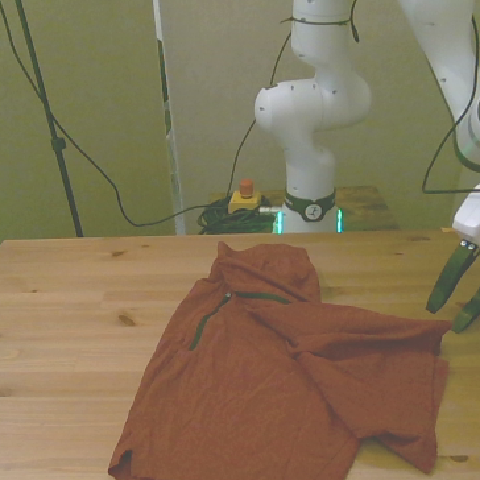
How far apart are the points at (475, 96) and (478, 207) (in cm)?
25.1
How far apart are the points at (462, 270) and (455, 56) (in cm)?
34.9
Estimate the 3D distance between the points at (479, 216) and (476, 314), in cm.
16.7
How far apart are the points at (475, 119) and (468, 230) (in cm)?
16.4
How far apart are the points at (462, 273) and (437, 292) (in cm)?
3.9
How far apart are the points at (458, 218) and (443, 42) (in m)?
0.302
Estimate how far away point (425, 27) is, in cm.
73.5
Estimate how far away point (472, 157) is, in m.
0.754
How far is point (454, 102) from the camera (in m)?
0.783
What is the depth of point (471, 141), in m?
0.720
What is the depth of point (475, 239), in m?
0.637
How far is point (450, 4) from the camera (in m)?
0.702
